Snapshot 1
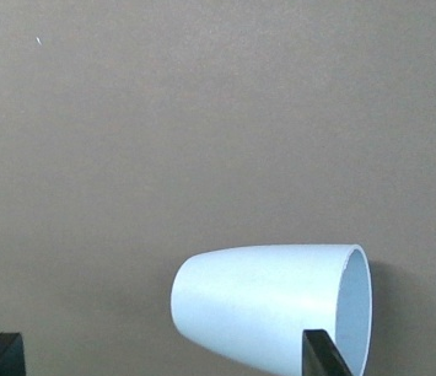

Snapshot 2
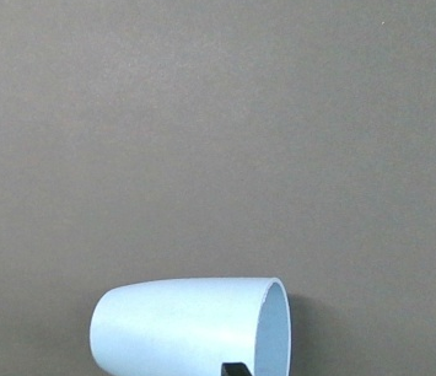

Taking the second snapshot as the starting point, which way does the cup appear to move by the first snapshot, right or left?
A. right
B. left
A.
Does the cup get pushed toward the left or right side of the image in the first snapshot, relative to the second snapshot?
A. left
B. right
B.
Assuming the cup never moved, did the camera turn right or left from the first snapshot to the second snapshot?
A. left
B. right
B.
